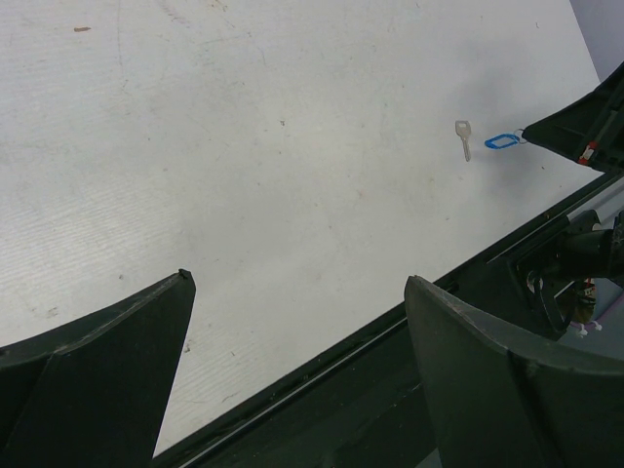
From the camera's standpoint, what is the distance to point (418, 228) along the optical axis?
435 mm

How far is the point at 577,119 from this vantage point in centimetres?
36.3

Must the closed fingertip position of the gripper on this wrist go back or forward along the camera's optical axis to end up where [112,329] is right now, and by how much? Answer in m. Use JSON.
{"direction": "back", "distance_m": 0.057}

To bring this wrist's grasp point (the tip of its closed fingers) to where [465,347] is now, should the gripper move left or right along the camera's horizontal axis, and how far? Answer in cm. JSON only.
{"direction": "right", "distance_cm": 4.2}

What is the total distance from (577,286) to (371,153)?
373mm

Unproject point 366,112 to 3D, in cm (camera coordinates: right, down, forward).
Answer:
(6.2, -13.9, 42.3)

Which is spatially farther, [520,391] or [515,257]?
[515,257]

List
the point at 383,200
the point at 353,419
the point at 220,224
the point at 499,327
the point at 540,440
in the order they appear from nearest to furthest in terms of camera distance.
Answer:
the point at 540,440 → the point at 499,327 → the point at 220,224 → the point at 353,419 → the point at 383,200

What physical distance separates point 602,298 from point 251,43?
598 mm

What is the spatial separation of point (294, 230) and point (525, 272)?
1.027ft

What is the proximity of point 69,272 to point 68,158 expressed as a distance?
9.0 centimetres

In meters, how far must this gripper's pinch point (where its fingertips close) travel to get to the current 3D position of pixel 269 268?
0.212

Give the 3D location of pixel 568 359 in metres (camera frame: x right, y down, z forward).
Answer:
(0.048, 0.023, 0.071)

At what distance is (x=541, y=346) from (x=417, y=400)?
36.4 cm

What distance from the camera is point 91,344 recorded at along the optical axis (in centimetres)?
8.3

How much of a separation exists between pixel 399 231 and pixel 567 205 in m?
0.308

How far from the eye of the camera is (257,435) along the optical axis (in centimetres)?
33.6

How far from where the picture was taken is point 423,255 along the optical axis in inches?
17.07

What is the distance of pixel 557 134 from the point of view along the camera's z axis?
0.380m

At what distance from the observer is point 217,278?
0.338 meters

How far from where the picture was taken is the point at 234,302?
341 millimetres

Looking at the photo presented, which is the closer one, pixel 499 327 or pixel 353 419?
pixel 499 327

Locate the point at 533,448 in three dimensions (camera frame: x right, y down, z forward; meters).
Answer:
(0.039, 0.037, 0.066)

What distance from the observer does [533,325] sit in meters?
0.490

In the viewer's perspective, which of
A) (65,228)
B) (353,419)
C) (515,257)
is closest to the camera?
(65,228)

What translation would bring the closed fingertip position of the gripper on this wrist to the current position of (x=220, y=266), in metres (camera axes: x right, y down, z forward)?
(-0.074, 0.008, 0.191)

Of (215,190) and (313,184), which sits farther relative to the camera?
(313,184)
